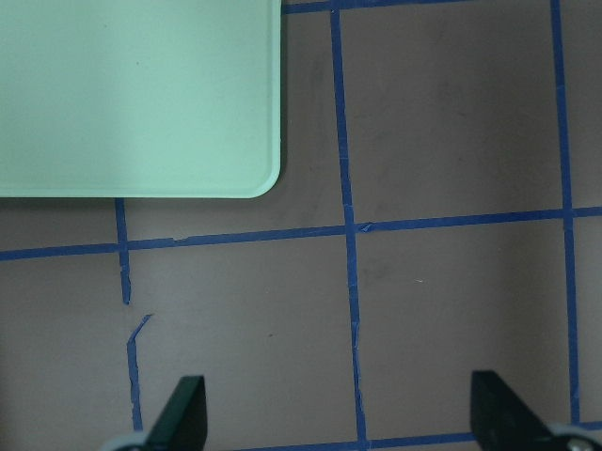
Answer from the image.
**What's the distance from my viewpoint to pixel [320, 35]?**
465mm

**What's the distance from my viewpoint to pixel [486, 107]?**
473mm

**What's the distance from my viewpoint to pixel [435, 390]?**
490mm

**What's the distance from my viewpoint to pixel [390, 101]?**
470mm

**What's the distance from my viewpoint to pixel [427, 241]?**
480mm

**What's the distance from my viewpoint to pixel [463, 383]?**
490mm

